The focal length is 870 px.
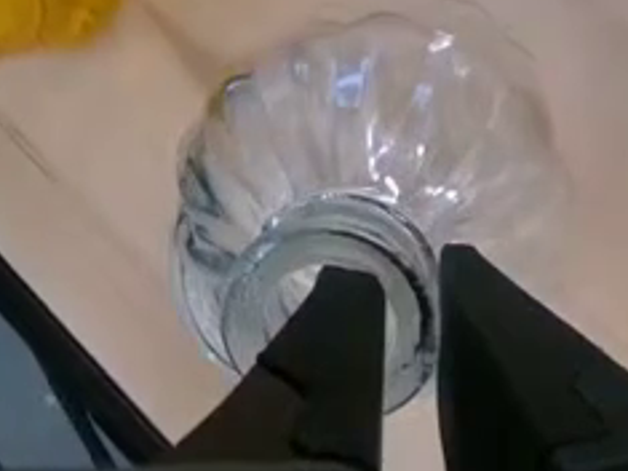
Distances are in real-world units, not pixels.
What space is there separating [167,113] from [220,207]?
0.444 feet

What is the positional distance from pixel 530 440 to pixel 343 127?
0.07 m

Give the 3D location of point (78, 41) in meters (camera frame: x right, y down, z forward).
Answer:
(-0.071, -0.059, 0.257)

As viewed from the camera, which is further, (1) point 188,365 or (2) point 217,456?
(1) point 188,365

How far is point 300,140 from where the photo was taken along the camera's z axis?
0.13 metres

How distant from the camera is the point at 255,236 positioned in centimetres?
12.2

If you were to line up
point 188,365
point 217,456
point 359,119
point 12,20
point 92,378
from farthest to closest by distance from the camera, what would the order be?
point 92,378 → point 188,365 → point 12,20 → point 359,119 → point 217,456

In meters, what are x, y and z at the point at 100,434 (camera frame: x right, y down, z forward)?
(-0.077, 0.071, 0.323)

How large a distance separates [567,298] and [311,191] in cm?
10.7

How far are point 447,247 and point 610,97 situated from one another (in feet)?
0.33

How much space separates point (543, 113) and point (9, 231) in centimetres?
20.3

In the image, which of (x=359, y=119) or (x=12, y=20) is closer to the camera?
(x=359, y=119)

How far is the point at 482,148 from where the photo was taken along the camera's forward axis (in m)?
0.13

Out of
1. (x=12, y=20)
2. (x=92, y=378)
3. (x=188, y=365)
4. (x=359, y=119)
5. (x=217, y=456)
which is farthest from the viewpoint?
(x=92, y=378)

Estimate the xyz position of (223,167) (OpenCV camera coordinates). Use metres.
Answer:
(-0.014, -0.010, 0.130)

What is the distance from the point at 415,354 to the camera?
0.309ft

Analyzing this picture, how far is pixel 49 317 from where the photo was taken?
1.048 feet

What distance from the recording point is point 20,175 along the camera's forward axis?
304 millimetres

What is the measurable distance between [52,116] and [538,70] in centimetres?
16.5

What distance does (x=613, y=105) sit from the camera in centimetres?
18.8

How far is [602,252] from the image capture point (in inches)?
7.89

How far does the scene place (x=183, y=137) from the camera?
10.16 inches

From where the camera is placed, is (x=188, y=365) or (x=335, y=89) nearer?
(x=335, y=89)
